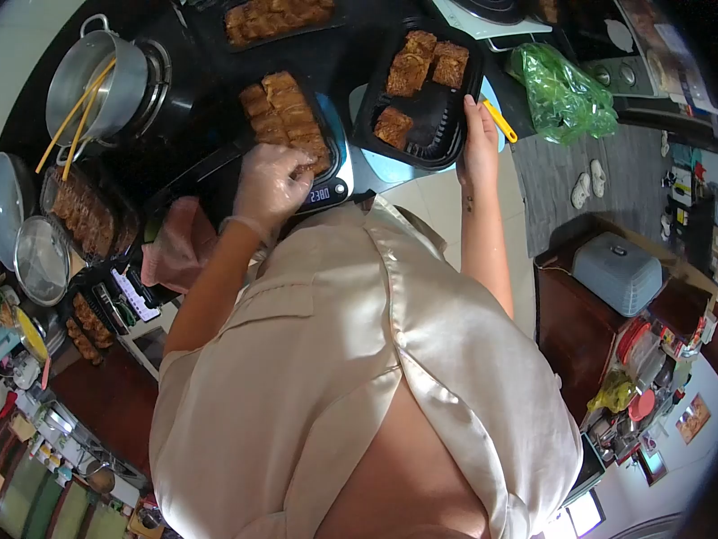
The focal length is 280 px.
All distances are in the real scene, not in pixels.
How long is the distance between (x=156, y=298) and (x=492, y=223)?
2.177 feet

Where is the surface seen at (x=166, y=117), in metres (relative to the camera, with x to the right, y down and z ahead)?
(-0.373, -0.312, 0.389)

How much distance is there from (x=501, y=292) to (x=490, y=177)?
156 millimetres

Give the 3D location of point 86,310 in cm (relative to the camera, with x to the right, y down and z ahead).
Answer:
(-77.2, 11.5, 49.3)

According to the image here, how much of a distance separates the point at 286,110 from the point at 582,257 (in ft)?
4.78

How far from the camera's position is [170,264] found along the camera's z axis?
1.420ft

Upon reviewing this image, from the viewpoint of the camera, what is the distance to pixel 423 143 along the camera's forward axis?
0.34 meters

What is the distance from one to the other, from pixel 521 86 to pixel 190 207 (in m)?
0.69

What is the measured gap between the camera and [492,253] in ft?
1.12

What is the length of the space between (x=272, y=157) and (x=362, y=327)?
24.8 centimetres

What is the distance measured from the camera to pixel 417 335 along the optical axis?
0.658 feet

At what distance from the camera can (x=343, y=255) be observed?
23.6cm

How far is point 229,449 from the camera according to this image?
0.13 metres

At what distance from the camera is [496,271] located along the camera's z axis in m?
0.35

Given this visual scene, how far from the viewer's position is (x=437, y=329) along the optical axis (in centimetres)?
20.0

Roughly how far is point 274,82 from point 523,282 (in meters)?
1.82

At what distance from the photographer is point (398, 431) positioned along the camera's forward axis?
15.8 cm

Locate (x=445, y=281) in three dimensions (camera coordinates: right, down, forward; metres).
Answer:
(0.072, 0.010, 0.224)
